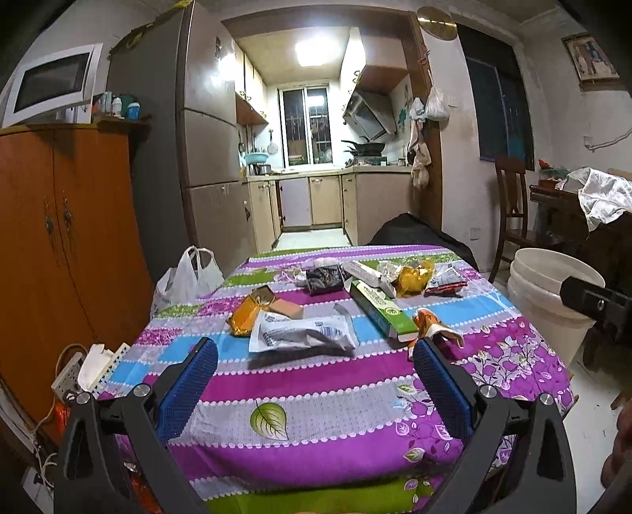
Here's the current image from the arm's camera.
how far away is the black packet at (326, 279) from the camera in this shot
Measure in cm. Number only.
44.0
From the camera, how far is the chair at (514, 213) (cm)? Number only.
125.7
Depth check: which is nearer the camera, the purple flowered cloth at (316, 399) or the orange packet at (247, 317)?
purple flowered cloth
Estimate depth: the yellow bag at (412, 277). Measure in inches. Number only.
15.9
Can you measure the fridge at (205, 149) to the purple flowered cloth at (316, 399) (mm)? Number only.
1091
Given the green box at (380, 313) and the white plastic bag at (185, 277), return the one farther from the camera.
white plastic bag
